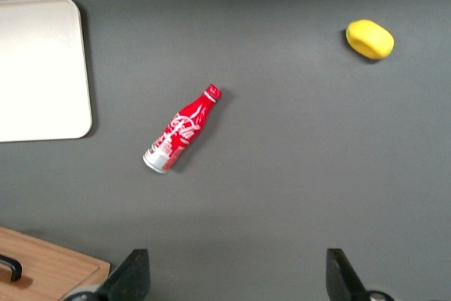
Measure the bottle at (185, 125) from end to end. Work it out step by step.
Actual size ≈ 18.9 cm
Edges: (151, 167), (217, 87)
Size in pixels = √((217 - 151)² + (167 - 87)²) = 104 px
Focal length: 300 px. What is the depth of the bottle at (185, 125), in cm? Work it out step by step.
Depth = focal length · actual size / size in pixels = 300 · 18.9 / 104 = 54.5 cm
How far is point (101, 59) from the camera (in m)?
0.581
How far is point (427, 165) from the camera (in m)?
0.558
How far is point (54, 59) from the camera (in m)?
0.586
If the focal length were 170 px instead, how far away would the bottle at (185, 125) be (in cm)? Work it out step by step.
Depth = focal length · actual size / size in pixels = 170 · 18.9 / 104 = 30.9 cm
